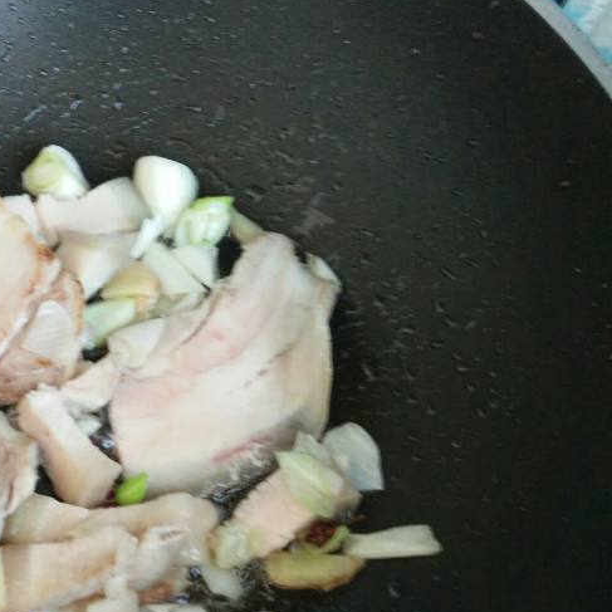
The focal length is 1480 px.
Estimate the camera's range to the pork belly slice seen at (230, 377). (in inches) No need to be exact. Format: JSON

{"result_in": 15}

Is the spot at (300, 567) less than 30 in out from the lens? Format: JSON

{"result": true}

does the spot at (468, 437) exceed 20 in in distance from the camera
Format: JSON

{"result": false}

